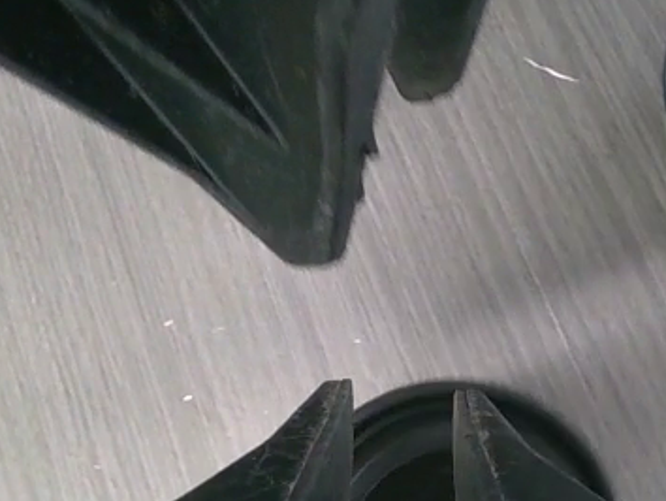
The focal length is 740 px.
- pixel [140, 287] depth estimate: 343 mm
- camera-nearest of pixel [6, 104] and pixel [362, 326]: pixel [362, 326]
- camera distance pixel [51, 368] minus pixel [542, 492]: 256 mm
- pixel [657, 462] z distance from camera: 276 mm
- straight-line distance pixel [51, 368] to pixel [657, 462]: 265 mm
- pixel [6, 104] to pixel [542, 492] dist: 362 mm
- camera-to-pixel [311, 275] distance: 327 mm
